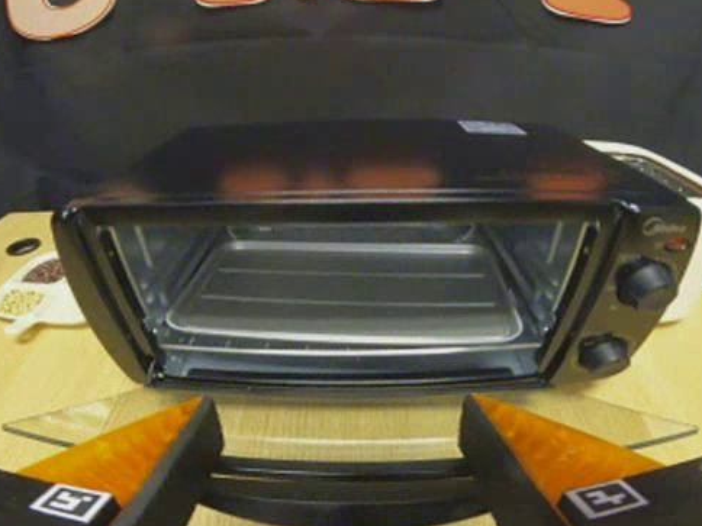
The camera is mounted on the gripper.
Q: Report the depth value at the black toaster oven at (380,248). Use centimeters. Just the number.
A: 40.0
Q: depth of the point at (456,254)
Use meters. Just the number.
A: 0.382
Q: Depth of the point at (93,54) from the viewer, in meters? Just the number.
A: 0.618
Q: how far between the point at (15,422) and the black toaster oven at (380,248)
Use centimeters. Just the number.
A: 35.2
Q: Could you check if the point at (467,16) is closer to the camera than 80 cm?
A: yes
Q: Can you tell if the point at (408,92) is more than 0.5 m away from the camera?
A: yes
